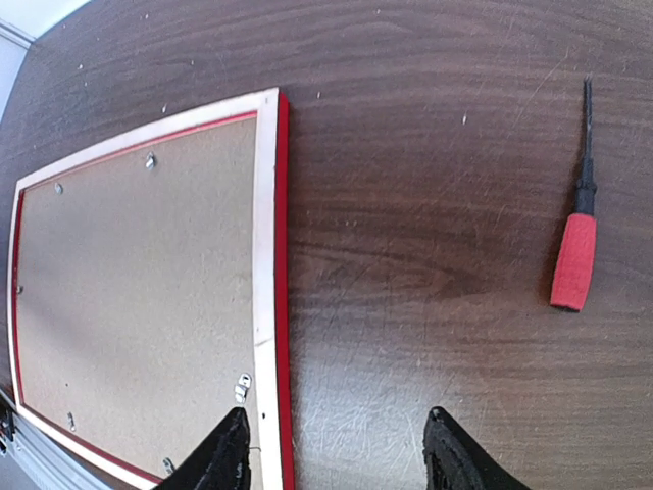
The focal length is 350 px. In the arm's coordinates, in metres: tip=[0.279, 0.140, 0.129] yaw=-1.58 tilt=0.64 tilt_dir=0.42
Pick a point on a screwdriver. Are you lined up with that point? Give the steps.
Screwdriver: at (572, 278)
Going straight down, the gripper lands at: (395, 359)
Gap right in the picture ≈ 0.109 m
Gap up in the picture ≈ 0.042 m
Picture right, in the arm's axes = (cos(yaw), sin(yaw)) = (cos(-1.58), sin(-1.58)) = (-0.009, -1.000)
Picture up, in the arm's axes = (-sin(yaw), cos(yaw)) = (1.000, -0.009)
Move = gap right × picture right + gap up × picture up = 0.109 × (-0.009, -1.000) + 0.042 × (1.000, -0.009) = (0.041, -0.109) m
Target = tip + move = (0.279, 0.140) + (0.041, -0.109) = (0.320, 0.031) m
Length of the move = √(0.041² + (-0.109)²) = 0.116 m
Lined up (within 0.02 m)? 0.116 ≥ 0.02, so no
